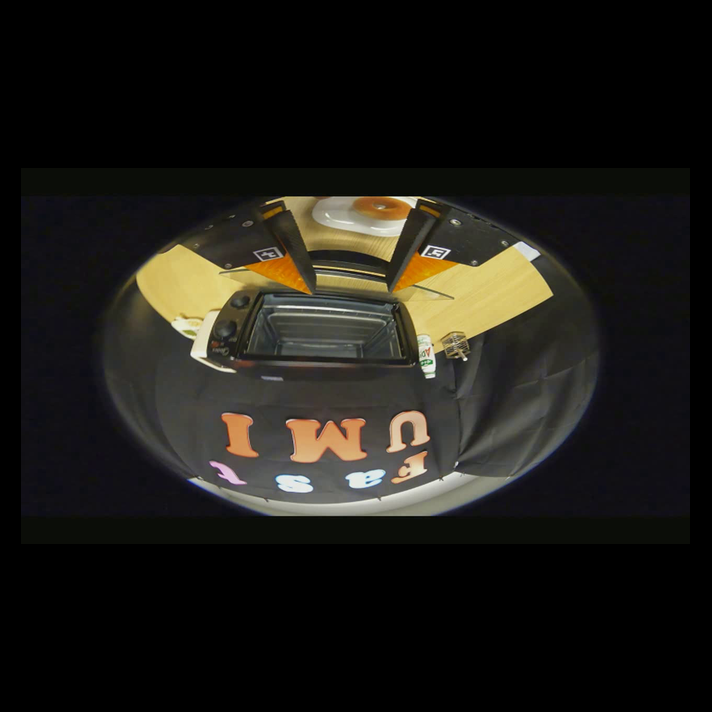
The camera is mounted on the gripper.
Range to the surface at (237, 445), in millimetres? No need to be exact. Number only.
474
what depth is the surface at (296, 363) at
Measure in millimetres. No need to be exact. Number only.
246
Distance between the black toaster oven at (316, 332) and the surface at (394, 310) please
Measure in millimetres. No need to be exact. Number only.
191
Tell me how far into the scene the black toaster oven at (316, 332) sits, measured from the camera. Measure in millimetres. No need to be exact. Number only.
404
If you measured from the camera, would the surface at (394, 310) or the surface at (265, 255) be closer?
surface at (265, 255)
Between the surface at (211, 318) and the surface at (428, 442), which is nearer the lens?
surface at (211, 318)
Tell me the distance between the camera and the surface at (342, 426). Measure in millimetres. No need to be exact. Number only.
649
